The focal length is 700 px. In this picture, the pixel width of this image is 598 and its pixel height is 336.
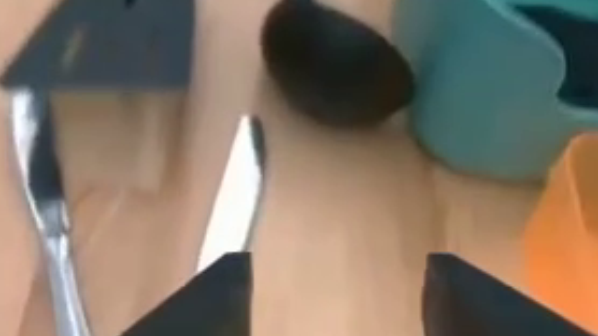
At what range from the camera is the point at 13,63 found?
314 millimetres

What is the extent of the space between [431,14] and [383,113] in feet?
0.194

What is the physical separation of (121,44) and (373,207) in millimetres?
149

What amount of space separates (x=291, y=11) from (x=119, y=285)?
0.497 feet

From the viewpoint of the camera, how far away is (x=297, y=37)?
1.088 feet

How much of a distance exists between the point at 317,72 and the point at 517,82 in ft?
0.305

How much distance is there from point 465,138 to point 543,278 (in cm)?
7.8

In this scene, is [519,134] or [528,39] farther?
[519,134]

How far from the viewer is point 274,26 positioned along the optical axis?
0.348 metres

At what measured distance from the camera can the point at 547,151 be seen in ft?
1.080

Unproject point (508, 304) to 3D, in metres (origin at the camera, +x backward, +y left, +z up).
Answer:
(-0.086, -0.026, -0.017)

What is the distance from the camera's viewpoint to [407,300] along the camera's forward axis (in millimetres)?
327

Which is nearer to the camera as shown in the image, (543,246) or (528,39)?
(528,39)

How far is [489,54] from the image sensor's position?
0.955ft

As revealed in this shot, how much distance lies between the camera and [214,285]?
89 mm

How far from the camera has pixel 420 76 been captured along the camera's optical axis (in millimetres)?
345

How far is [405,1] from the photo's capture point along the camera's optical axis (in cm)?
35.2

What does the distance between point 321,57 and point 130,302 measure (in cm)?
14.1

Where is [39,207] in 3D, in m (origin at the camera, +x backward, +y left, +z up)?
(-0.321, 0.121, -0.018)

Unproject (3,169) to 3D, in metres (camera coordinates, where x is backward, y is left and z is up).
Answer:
(-0.332, 0.143, 0.000)

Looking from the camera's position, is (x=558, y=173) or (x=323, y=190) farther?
(x=323, y=190)
